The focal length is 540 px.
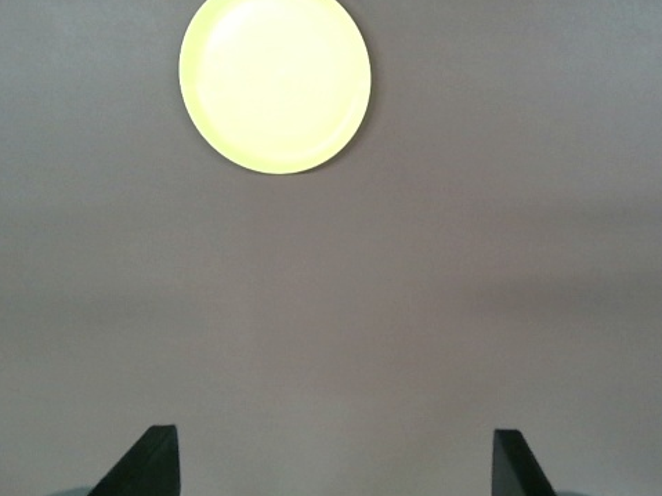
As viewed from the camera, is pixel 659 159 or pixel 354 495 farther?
pixel 354 495

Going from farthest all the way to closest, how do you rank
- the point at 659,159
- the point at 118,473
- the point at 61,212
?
1. the point at 61,212
2. the point at 659,159
3. the point at 118,473

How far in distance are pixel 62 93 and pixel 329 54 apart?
0.891 ft

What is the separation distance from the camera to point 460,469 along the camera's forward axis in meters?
0.65

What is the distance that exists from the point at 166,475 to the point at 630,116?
1.807 ft

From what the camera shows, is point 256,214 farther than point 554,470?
No

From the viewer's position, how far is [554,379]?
61.0 centimetres

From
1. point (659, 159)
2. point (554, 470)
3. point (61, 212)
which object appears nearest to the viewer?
point (659, 159)

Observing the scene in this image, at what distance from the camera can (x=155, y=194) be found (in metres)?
0.58

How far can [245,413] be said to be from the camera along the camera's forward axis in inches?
25.55

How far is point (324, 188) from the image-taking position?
567 mm

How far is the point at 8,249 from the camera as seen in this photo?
61.0cm

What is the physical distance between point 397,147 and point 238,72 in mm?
174

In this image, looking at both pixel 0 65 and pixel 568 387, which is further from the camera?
pixel 568 387

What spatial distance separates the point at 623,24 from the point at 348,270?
37.4cm

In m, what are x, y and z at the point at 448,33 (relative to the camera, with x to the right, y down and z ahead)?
(0.116, -0.210, 0.515)

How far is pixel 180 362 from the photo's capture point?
635mm

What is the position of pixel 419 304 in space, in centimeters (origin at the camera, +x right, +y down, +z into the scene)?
(10.0, 6.4, 59.6)

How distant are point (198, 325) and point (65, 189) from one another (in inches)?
7.89

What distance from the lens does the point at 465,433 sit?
0.64m

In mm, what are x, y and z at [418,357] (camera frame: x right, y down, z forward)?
(101, 126, 613)

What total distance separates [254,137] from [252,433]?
352 mm

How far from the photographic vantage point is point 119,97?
1.822 ft
